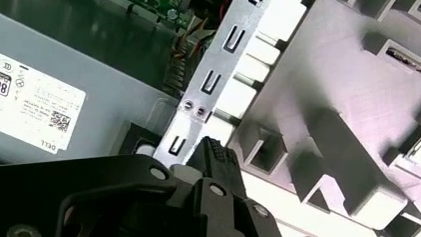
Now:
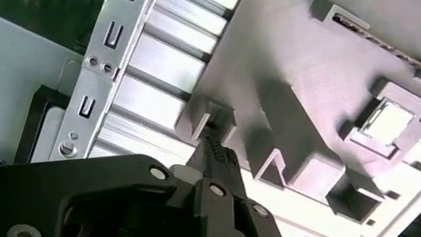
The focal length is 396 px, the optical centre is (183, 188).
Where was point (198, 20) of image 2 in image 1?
[255, 52]
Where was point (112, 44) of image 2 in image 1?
[208, 90]
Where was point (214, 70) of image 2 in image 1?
[266, 97]
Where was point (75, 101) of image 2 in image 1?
[166, 140]
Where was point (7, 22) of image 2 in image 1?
[106, 67]
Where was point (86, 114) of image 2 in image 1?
[175, 152]
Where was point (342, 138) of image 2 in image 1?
[387, 164]
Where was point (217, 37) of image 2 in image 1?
[271, 66]
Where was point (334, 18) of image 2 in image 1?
[388, 52]
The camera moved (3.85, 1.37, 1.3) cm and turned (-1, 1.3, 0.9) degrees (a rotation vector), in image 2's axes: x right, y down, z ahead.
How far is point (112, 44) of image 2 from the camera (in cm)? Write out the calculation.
In image 1: (208, 90)
Lens distortion: small
Without the rotation = (208, 90) rotated by (1, -1.3, -0.9) degrees = (197, 82)
Shift in x = 197 − 112 = 85 px
Pixels from centre = 197 − 183 = 14 px
Depth = (focal length × move right − pixels from centre × move ahead) / shift = (396 × 3.85 − 14 × 1.3) / 85 = (1524.6 − 18.2) / 85 = 1506.4 / 85 = 17.7 cm
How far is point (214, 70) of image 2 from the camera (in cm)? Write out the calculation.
In image 1: (266, 97)
Lens distortion: small
Without the rotation = (266, 97) rotated by (1, -1.3, -0.9) degrees = (256, 89)
Shift in x = 256 − 214 = 42 px
Pixels from centre = 256 − 183 = 73 px
Depth = (focal length × move right − pixels from centre × move ahead) / shift = (396 × 3.85 − 73 × 1.3) / 42 = (1524.6 − 94.9) / 42 = 1429.7 / 42 = 34.0 cm
